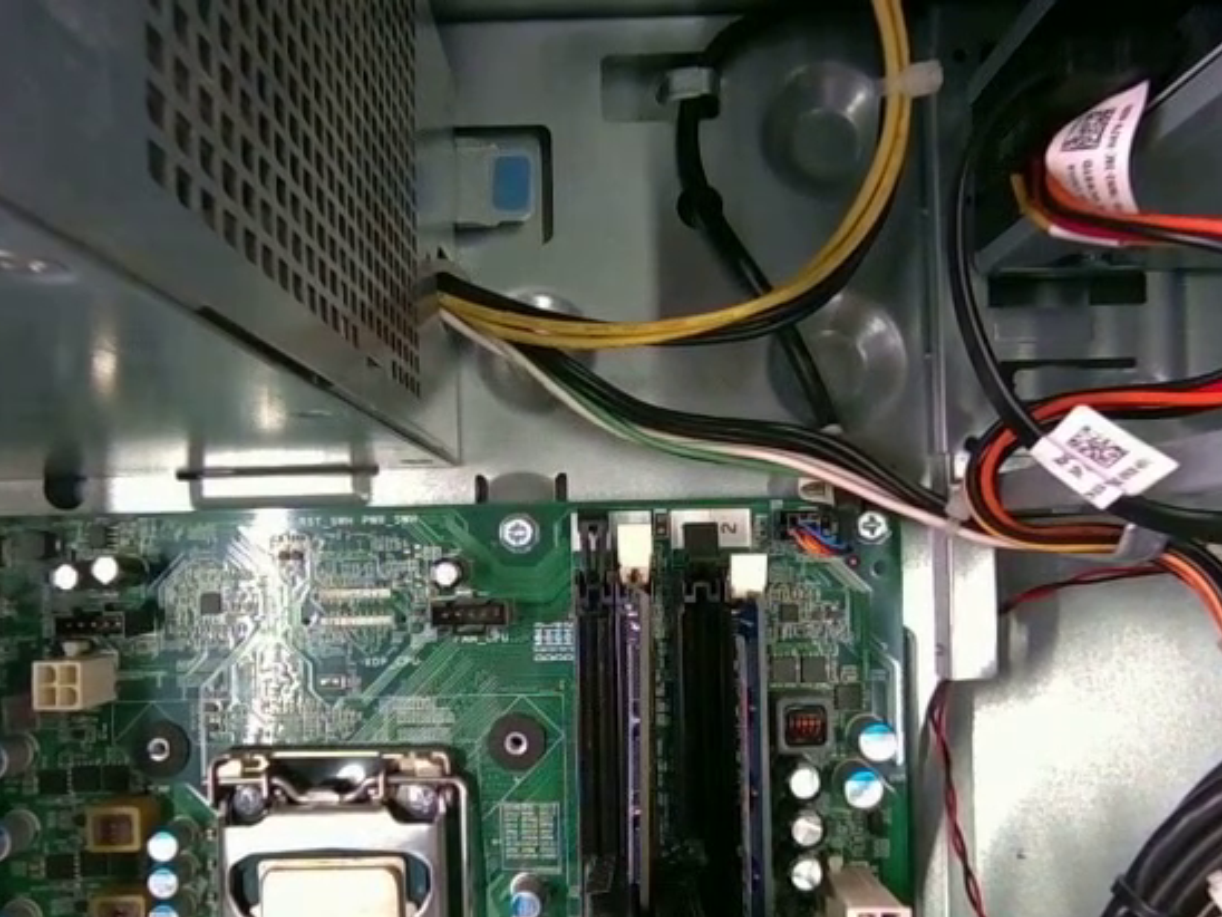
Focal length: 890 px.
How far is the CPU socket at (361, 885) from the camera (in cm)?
17.9
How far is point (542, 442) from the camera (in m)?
0.193
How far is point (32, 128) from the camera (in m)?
0.049
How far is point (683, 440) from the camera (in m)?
0.180
